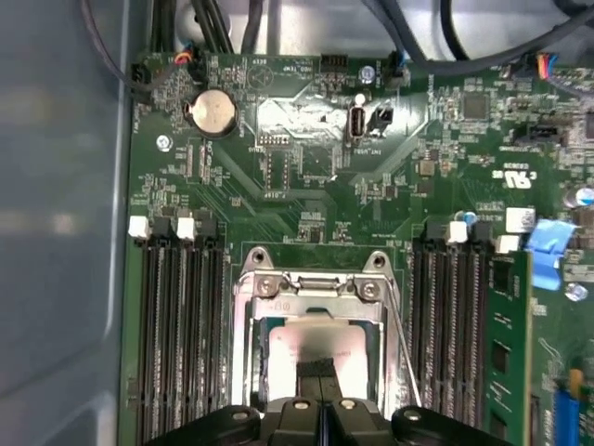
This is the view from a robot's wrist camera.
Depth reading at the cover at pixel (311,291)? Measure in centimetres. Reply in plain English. Relative to the camera, the cover at pixel (311,291) sits at a depth of 16.4 cm.
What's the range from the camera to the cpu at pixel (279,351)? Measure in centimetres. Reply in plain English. The picture puts the cpu at pixel (279,351) at a depth of 16.2 cm.
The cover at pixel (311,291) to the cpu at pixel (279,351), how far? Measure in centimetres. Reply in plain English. In the real scene, the cover at pixel (311,291) and the cpu at pixel (279,351) are separated by 3.0 cm, point to point.
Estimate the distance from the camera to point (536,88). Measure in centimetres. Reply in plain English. Looking through the camera, point (536,88) is about 17.3 cm away.
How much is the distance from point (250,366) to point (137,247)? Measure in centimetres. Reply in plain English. The Euclidean distance from point (250,366) to point (137,247) measures 7.5 cm.
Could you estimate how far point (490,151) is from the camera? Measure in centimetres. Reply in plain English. Point (490,151) has a depth from the camera of 17.2 cm.
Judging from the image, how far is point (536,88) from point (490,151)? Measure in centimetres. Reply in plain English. A string stretched from point (536,88) to point (490,151) would measure 3.8 cm.
